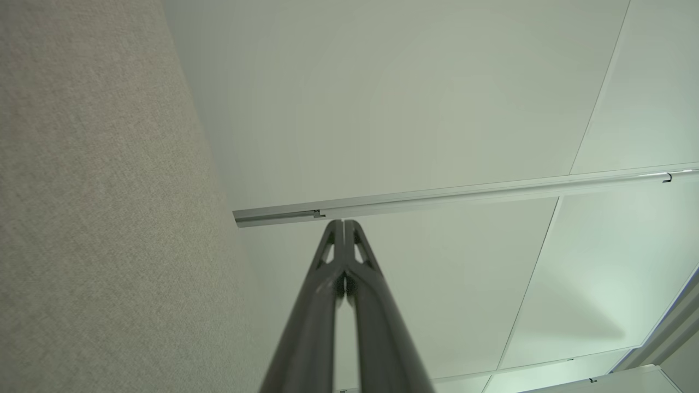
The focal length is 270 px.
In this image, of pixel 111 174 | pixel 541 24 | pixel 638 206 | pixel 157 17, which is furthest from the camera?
pixel 638 206

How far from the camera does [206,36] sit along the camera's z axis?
43.2 cm

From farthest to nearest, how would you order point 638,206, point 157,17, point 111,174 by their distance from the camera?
point 638,206
point 157,17
point 111,174

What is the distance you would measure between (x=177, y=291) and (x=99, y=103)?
0.17 metres

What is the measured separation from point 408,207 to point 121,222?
1.500 ft

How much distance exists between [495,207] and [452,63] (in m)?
0.31

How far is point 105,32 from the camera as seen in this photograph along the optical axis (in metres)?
0.19

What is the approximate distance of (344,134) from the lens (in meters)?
0.47

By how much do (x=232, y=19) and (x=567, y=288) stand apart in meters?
0.98

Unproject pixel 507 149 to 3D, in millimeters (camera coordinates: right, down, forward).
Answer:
(291, -74, 489)

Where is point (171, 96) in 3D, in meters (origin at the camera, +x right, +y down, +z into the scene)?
(-0.180, -0.095, 0.269)

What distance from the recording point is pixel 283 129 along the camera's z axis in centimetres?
47.4

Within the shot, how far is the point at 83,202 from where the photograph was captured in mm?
160

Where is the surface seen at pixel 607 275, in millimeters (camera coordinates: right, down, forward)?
(687, 229, 685)

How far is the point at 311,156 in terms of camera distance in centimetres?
49.2

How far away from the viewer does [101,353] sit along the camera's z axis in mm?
161

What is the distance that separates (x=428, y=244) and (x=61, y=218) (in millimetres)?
568

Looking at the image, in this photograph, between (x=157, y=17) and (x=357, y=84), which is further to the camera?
(x=357, y=84)

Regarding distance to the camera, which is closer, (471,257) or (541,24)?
(541,24)

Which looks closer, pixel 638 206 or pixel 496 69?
pixel 496 69

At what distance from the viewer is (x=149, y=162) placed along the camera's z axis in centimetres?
22.5

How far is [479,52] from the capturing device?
0.41m

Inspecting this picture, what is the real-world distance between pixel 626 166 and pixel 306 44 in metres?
0.66
